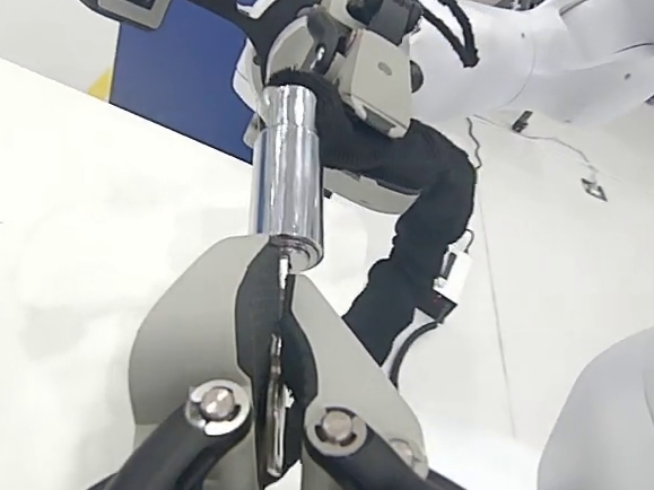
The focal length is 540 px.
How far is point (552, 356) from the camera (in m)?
1.561
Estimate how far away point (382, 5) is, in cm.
18.7
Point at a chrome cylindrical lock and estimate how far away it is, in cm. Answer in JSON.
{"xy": [288, 180], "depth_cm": 14.2}
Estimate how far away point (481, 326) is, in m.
1.511
